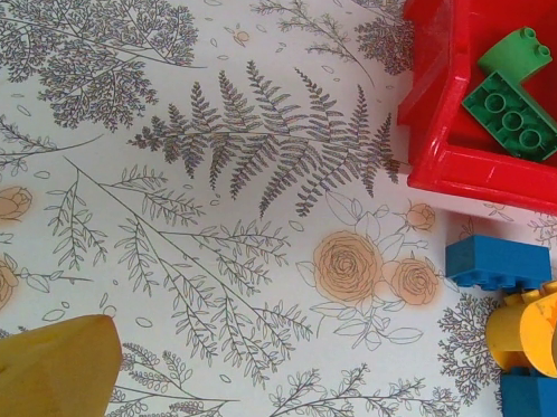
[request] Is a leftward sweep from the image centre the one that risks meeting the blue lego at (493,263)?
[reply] no
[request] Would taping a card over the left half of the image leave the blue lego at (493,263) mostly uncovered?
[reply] yes
